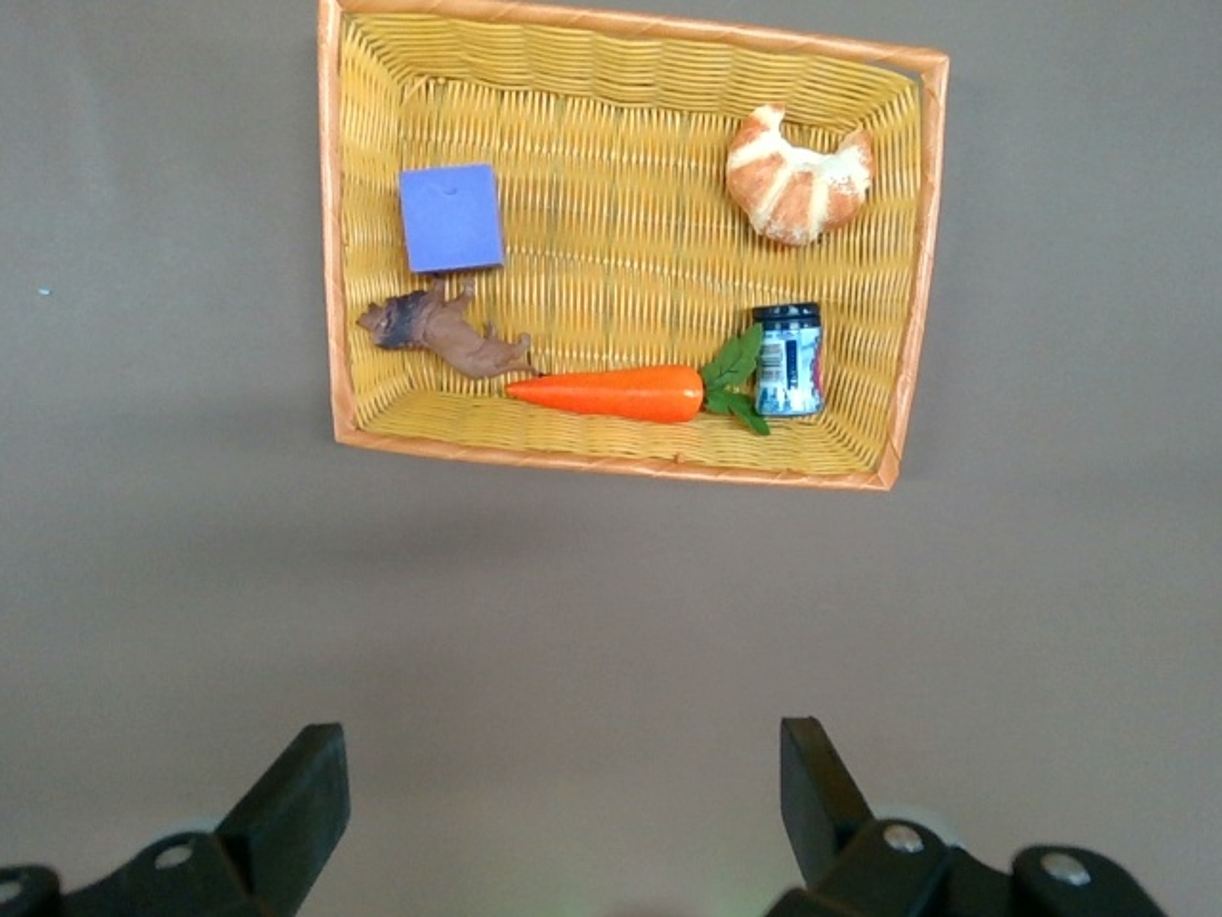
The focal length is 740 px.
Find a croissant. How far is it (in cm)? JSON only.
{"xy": [799, 191], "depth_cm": 48.9}
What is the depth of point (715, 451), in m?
0.530
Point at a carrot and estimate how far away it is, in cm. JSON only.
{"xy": [669, 392], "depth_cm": 52.7}
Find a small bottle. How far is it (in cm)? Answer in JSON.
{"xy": [787, 381], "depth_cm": 51.8}
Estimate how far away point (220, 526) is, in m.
0.575
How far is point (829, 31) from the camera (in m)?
0.515
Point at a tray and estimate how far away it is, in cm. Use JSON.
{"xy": [604, 115], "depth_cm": 51.9}
